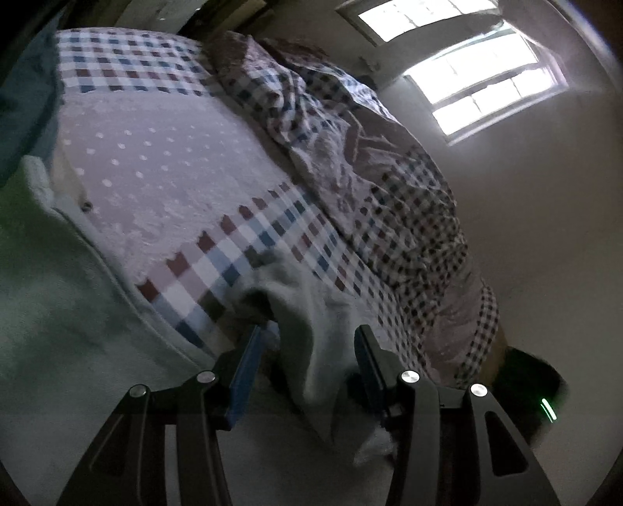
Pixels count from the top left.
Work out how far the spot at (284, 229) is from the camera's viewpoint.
Approximately 36.1 cm
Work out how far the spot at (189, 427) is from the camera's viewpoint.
Approximately 5.4 cm
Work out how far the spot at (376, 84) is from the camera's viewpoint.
Approximately 79.4 cm
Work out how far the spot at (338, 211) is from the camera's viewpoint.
Approximately 52.2 cm
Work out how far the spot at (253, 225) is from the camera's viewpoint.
Approximately 30.4 cm
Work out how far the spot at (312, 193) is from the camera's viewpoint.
Approximately 49.2 cm
